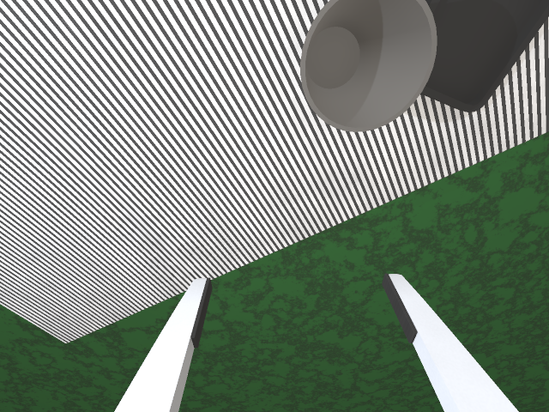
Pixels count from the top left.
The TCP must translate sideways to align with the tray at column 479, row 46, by 18.3 cm to the right.
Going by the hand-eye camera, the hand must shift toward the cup up.
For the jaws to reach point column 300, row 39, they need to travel 1.5 cm to the right, 10.1 cm up and 19.9 cm forward.
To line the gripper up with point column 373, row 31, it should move 6.9 cm to the right and 10.6 cm up.
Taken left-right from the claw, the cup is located 7.4 cm to the right.
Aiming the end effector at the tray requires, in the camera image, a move up.
